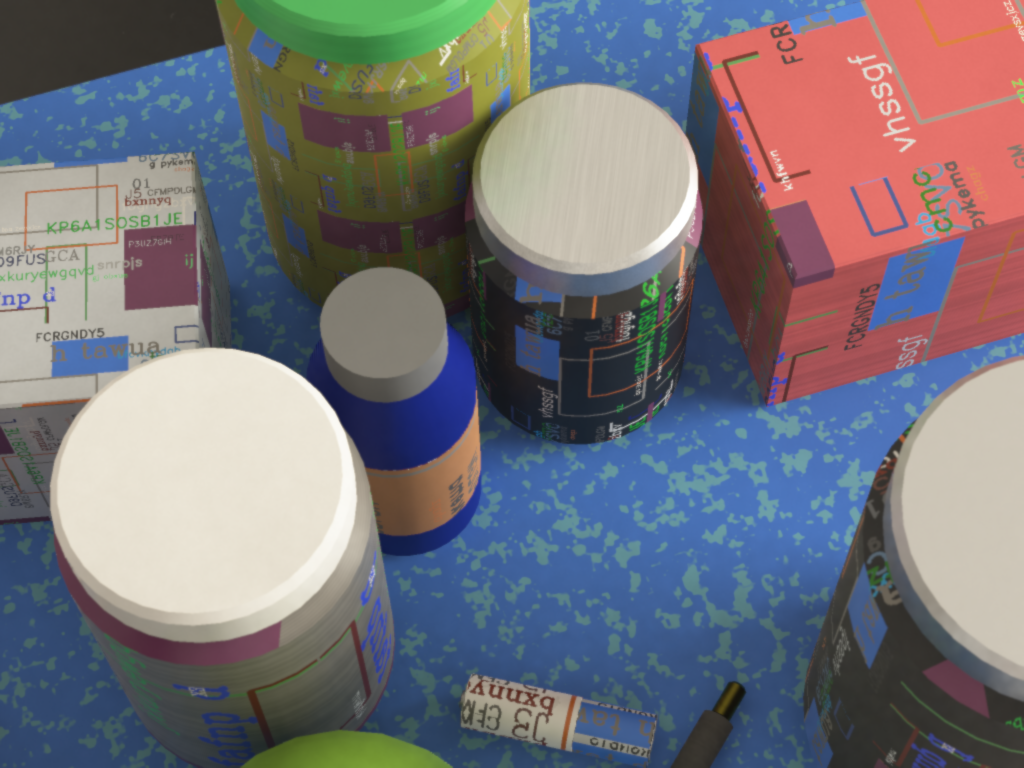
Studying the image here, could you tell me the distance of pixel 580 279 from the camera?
0.51 m

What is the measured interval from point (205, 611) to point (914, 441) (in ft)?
0.51

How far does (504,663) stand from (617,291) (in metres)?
0.11

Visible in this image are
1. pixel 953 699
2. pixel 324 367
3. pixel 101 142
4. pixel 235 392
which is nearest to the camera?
pixel 953 699

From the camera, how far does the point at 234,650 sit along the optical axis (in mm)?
469

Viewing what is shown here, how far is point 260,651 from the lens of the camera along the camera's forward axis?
47.1 cm

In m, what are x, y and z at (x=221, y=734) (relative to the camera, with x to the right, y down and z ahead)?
(-0.071, 0.085, 0.517)

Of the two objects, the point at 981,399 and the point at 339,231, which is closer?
the point at 981,399

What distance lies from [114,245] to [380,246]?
71 mm

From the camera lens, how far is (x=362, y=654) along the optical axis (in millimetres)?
519

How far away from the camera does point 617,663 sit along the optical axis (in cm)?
57.0

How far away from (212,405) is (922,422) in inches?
6.15

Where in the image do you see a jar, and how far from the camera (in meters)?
[582,261], 0.509 meters

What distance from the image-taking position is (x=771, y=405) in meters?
0.60

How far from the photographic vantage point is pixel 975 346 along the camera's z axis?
61.0 centimetres

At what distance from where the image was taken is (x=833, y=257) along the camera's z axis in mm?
537

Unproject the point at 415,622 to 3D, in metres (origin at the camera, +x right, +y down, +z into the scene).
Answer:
(-0.026, 0.065, 0.575)

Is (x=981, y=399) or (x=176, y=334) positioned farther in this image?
(x=176, y=334)

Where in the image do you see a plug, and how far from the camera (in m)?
(711,730), 0.552 m
